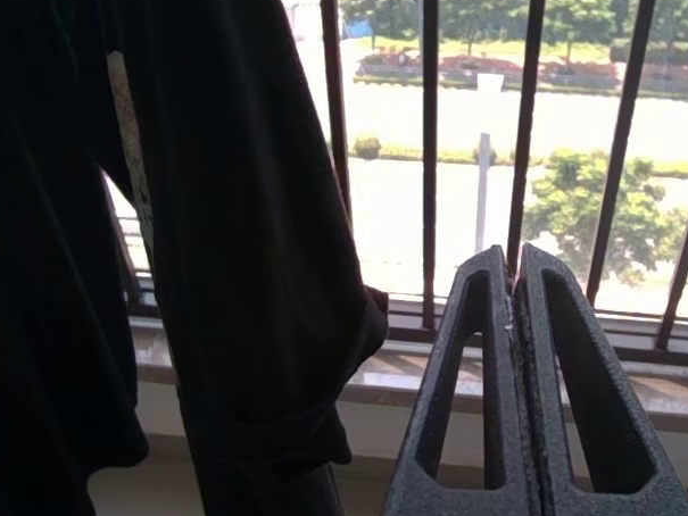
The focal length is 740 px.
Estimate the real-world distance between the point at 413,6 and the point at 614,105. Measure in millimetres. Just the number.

296

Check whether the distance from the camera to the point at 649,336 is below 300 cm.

Yes

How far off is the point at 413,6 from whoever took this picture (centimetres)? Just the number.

96.9

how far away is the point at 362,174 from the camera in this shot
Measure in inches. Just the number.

45.2

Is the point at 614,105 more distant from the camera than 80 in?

No

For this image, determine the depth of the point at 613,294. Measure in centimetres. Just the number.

116.5

